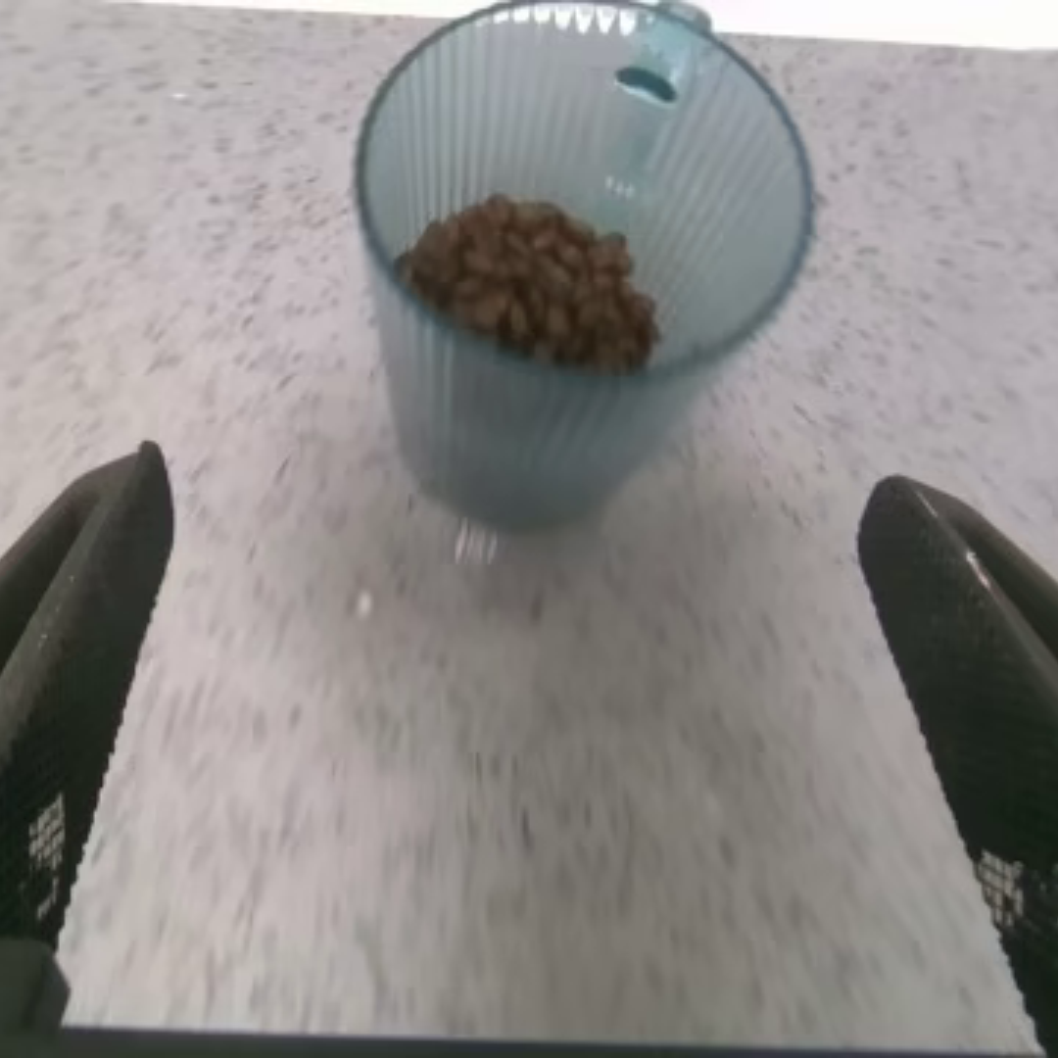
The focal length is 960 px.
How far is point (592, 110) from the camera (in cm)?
20.6
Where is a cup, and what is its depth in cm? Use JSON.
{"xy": [583, 383], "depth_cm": 16.4}
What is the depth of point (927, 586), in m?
0.110
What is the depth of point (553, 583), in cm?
26.0
